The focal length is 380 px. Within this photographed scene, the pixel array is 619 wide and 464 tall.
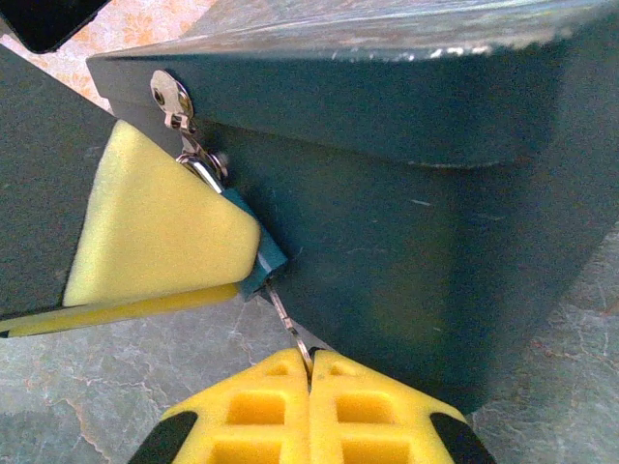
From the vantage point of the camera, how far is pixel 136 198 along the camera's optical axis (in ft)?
0.233

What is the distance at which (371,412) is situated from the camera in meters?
0.073

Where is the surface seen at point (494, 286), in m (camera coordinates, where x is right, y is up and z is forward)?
(0.031, -0.010, 0.065)

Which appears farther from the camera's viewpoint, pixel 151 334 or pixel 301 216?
pixel 151 334

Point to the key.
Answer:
(283, 311)

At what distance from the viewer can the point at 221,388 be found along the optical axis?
7.3cm

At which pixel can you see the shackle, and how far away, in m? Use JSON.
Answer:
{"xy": [201, 166], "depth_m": 0.101}

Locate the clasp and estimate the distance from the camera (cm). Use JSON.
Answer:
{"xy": [171, 95], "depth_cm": 9.7}

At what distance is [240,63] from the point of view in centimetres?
7.1

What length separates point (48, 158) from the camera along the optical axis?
6.8 cm

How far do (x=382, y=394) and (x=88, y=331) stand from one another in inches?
10.14

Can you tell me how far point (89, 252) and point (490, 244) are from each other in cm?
6.8

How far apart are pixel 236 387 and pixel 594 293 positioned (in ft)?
0.419

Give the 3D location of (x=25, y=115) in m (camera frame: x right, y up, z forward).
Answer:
(-0.052, 0.020, 0.068)

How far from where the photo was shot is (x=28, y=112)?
0.223ft

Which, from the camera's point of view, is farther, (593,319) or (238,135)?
(593,319)

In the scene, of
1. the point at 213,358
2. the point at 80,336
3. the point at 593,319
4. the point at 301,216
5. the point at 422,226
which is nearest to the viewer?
the point at 422,226

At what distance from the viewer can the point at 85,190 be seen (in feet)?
0.225

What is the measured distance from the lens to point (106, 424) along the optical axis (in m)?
0.204

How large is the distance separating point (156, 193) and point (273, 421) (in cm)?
5.0
